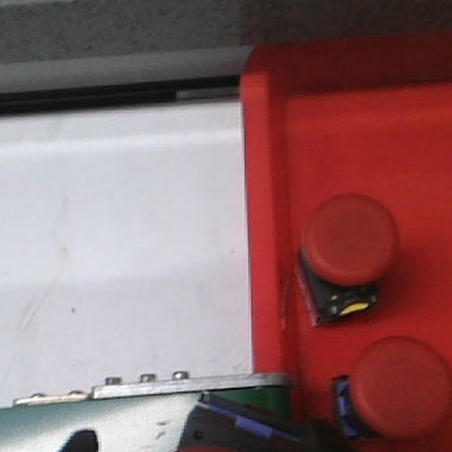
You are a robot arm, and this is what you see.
[request] Give me the width of the red button @ (351, 239), please.
[reply] Approximately 3.7 cm.
[request] depth from camera for the red button @ (351, 239)
[reply] Approximately 25.6 cm.
